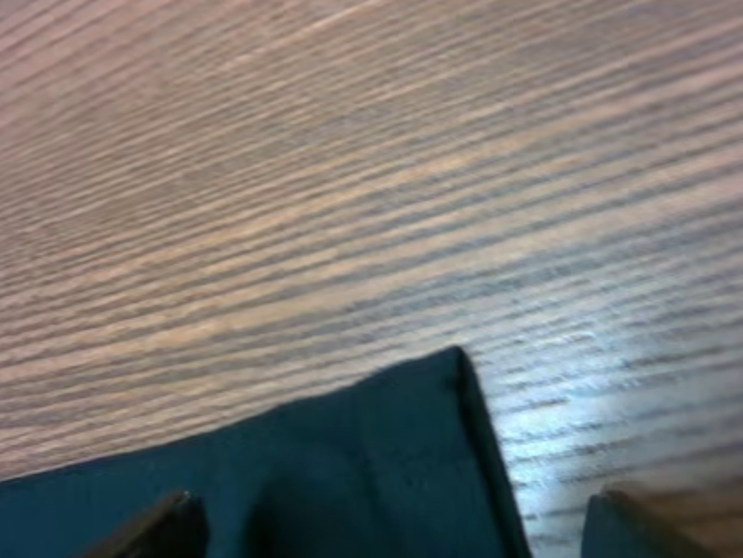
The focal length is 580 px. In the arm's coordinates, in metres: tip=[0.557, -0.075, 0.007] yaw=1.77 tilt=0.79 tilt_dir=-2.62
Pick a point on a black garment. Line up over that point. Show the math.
Black garment: pixel (352, 487)
Where the gripper would land: (419, 518)
Gap right in the picture ≈ -0.013 m
Gap up in the picture ≈ 0.006 m
Picture right, in the arm's axes = (cos(yaw), sin(yaw)) = (cos(1.77), sin(1.77)) = (-0.198, 0.980)
Picture up, in the arm's axes = (-sin(yaw), cos(yaw)) = (-0.980, -0.198)
Move = gap right × picture right + gap up × picture up = -0.013 × (-0.198, 0.980) + 0.006 × (-0.980, -0.198) = (-0.003, -0.014) m
New position = tip + move = (0.557, -0.075) + (-0.003, -0.014) = (0.554, -0.089) m
Length of the move = √((-0.003)² + (-0.014)²) = 0.014 m
Lined up before the move (within 0.02 m)? 0.014 < 0.02, so yes
